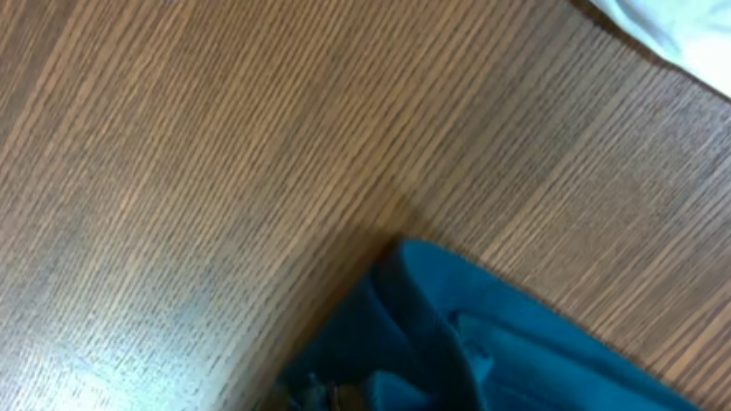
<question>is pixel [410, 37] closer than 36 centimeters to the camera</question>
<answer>Yes</answer>
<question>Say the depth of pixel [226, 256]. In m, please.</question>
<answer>0.204 meters or so.</answer>
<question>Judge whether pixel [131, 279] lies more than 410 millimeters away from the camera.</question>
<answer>No</answer>
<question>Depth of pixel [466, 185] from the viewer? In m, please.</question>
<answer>Looks like 0.198 meters.</answer>
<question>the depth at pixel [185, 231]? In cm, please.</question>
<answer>The camera is 20.2 centimeters from pixel [185, 231].</answer>
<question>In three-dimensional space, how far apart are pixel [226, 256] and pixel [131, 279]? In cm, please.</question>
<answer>Best guess: 4.1 centimeters.</answer>
